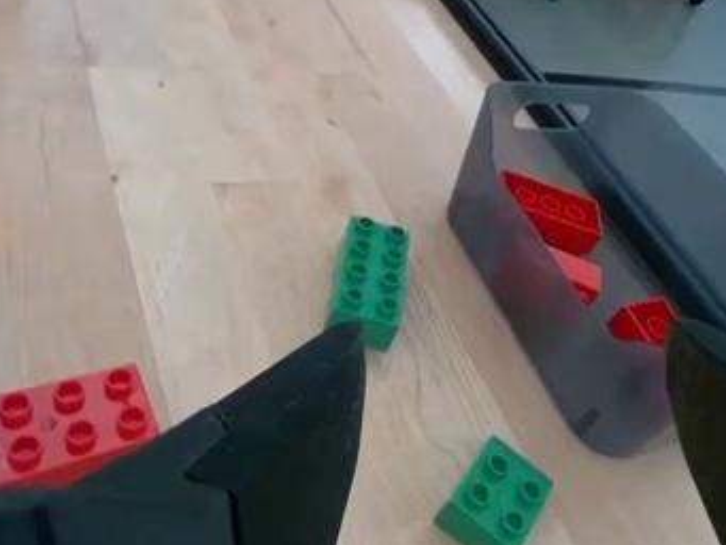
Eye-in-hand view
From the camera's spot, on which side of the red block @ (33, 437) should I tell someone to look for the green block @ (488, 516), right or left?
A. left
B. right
B.

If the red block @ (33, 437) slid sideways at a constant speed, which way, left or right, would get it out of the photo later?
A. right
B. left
A.

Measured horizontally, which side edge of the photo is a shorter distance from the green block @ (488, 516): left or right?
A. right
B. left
A.

